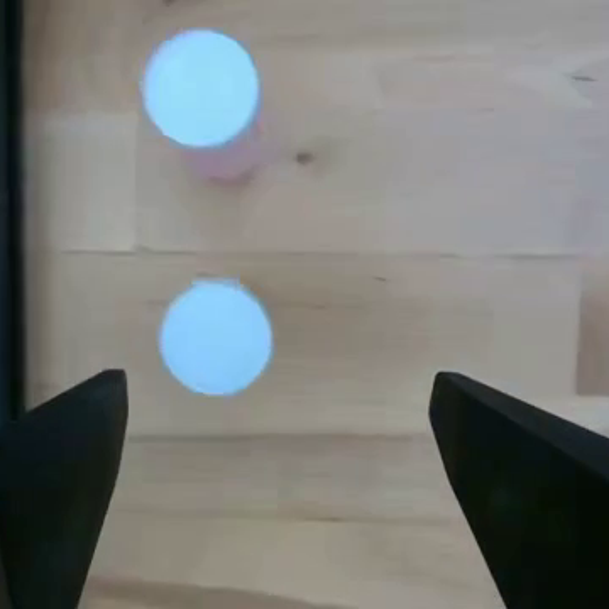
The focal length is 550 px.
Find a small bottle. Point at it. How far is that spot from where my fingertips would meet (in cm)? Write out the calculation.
Where the fingertips would meet: at (278, 406), depth ≈ 11.0 cm
Small bottle: at (202, 83), depth ≈ 11.8 cm
Ahead = object depth − fingertip depth = 11.8 − 11.0 = 0.8 cm
Right of the fingertips ≈ -1.6 cm
Down from the fingertips ≈ -6.8 cm
Total distance = √(ahead² + right² + down²) = √(0.8² + (-1.6)² + (-6.8)²) = 7.0 cm
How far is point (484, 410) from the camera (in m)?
0.087
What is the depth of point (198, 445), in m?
0.189
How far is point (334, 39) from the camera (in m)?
0.175
